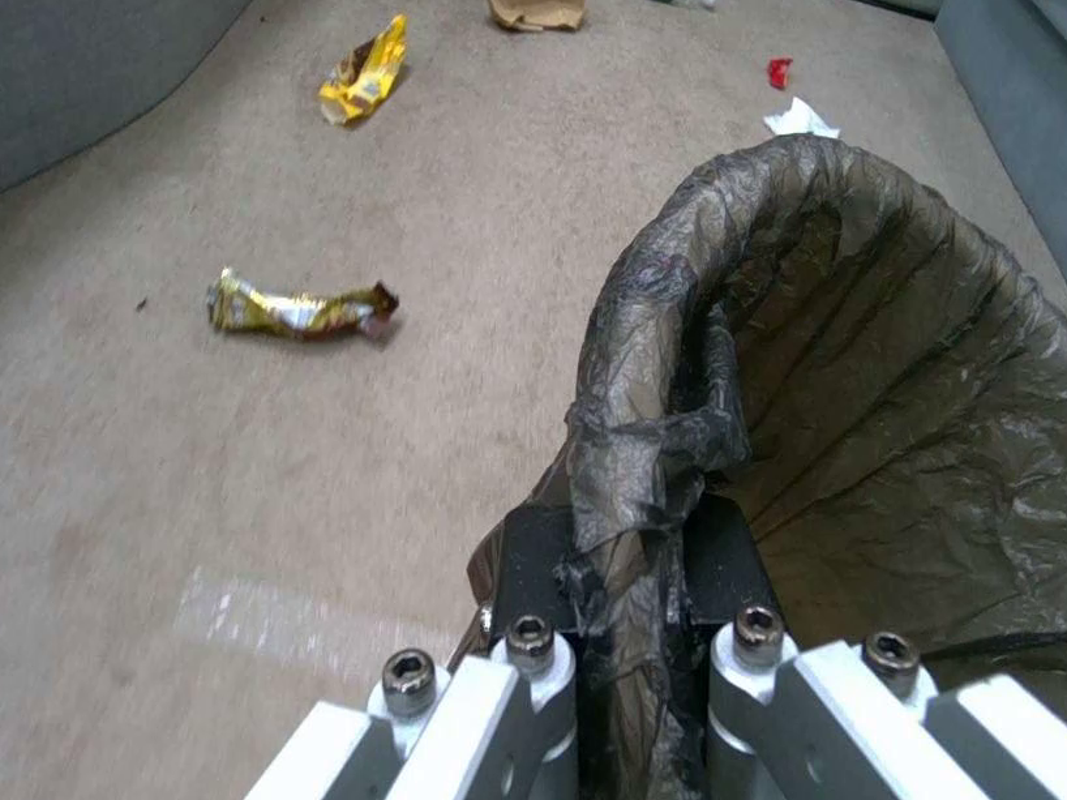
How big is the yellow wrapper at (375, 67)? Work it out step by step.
True size ≈ 16.1 cm
Edge pixels: (326, 117), (405, 38)
Size in the image = sqrt((405 - 326)^2 + (117 - 38)^2) = 112 px
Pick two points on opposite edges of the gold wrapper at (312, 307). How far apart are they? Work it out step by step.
True size ≈ 17.7 cm
Edge pixels: (207, 297), (389, 315)
Size in the image = sqrt((389 - 207)^2 + (315 - 297)^2) = 183 px
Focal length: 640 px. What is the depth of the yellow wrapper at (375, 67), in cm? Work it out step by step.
Distance = focal length * true size / size in the image = 640 * 16.1 / 112 = 92.0 cm
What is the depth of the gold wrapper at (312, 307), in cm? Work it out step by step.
Distance = focal length * true size / size in the image = 640 * 17.7 / 183 = 61.9 cm
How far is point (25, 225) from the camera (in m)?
0.677
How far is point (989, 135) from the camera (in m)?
1.216
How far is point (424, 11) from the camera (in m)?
1.115
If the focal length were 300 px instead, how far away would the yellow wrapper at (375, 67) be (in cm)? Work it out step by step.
Distance = focal length * true size / size in the image = 300 * 16.1 / 112 = 43.1 cm
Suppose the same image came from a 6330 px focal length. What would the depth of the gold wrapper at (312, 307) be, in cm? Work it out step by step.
Distance = focal length * true size / size in the image = 6330 * 17.7 / 183 = 612.2 cm
